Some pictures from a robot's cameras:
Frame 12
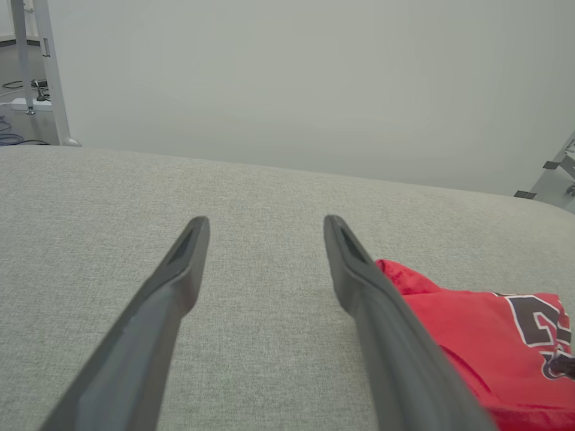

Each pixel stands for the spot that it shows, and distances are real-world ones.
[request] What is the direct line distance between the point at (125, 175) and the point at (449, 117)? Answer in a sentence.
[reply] A string stretched from the point at (125, 175) to the point at (449, 117) would measure 67.9 centimetres.
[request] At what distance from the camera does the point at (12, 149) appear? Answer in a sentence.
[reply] The point at (12, 149) sits 36.8 centimetres from the camera.
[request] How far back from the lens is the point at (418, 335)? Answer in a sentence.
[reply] In this image, the depth of the point at (418, 335) is roughly 6.7 centimetres.
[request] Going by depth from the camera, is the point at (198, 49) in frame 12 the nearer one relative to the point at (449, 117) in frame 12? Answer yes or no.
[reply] Yes
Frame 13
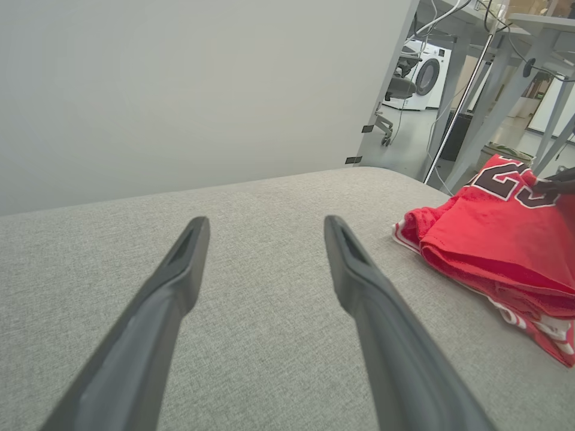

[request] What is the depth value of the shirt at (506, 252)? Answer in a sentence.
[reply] In camera coordinates, the shirt at (506, 252) has a depth of 31.7 centimetres.
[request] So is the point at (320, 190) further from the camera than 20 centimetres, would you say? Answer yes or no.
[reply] Yes
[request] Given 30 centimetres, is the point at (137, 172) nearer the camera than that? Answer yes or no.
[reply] No
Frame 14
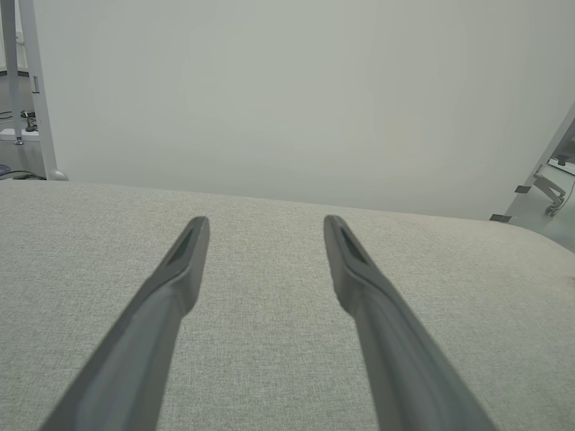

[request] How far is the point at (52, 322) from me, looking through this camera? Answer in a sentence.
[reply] Seen from the camera, the point at (52, 322) lies at a depth of 21.3 centimetres.
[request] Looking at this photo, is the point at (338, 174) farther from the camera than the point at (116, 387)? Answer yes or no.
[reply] Yes
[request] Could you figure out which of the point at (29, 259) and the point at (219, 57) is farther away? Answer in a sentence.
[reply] In terms of distance to the camera, between the point at (29, 259) and the point at (219, 57) the larger belongs to the point at (219, 57).
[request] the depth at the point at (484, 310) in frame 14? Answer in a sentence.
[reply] The camera is separated from the point at (484, 310) in frame 14 by 34.9 centimetres.
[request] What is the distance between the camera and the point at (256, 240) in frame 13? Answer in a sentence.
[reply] The camera is separated from the point at (256, 240) in frame 13 by 29.7 centimetres.
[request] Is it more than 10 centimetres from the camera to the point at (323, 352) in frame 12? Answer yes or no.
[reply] Yes
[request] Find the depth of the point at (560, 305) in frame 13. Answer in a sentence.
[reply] The point at (560, 305) in frame 13 is at a depth of 27.6 centimetres.
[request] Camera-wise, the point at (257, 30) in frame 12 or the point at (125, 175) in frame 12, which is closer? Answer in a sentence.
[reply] When the point at (257, 30) in frame 12 and the point at (125, 175) in frame 12 are compared by distance to the camera, the closer is the point at (125, 175) in frame 12.
